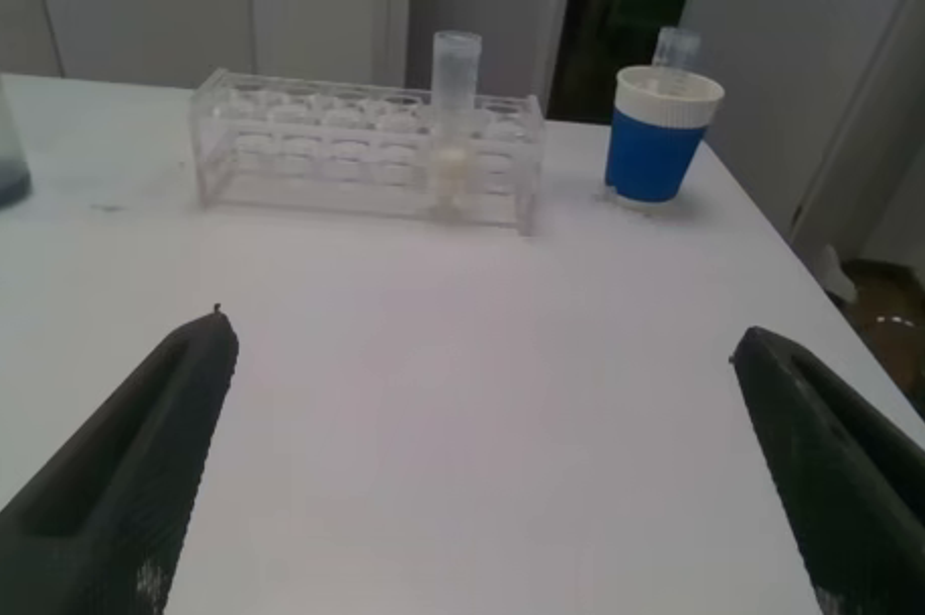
width of the cup @ (666, 98) = 6.3 cm
the cup @ (666, 98) distance from viewpoint = 45.3 cm
the cup @ (666, 98) major axis length = 9.9 cm
